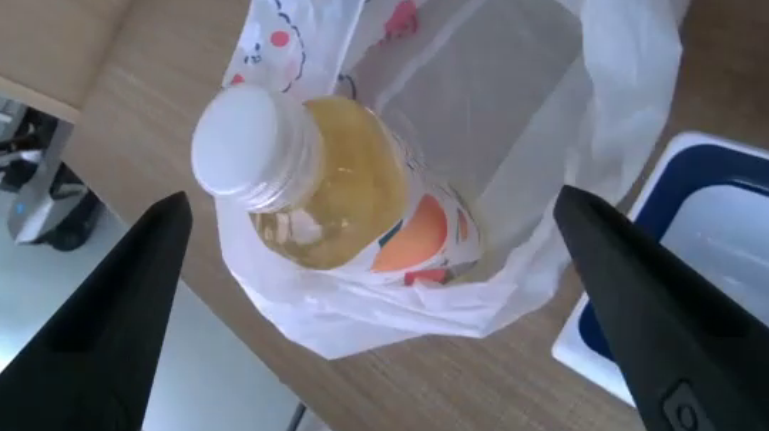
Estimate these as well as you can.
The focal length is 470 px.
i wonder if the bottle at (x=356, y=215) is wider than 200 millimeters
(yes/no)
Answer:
No
